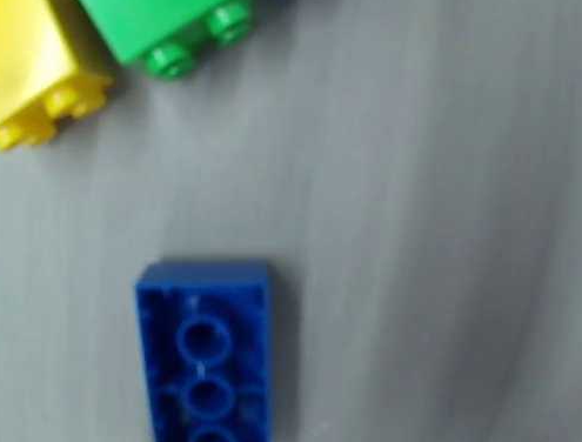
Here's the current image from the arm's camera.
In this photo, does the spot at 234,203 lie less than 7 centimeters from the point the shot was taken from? no
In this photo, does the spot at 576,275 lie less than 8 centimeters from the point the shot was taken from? no
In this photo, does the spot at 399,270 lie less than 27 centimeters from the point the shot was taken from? yes
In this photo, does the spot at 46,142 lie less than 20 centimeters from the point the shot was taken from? yes
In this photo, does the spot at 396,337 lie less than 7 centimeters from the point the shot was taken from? no
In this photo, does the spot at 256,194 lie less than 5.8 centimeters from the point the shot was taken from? no
